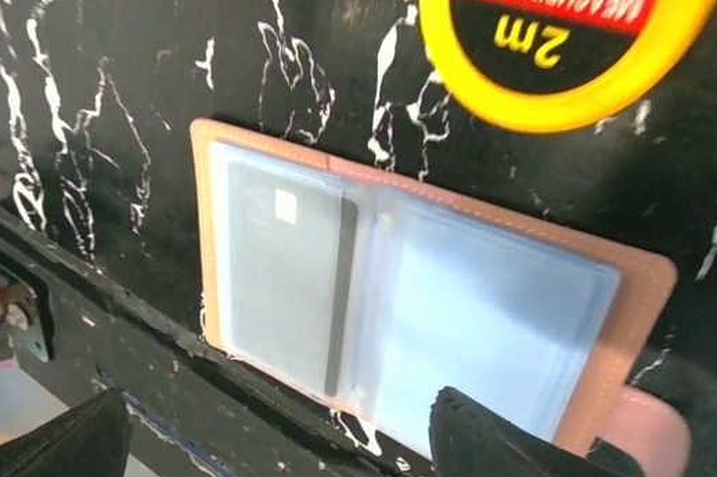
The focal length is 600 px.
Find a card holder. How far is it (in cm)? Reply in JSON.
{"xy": [392, 291], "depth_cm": 19.5}
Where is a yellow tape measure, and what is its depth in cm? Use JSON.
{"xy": [550, 54], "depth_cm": 12.2}
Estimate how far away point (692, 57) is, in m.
0.125
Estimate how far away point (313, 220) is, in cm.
20.1
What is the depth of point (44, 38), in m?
0.251
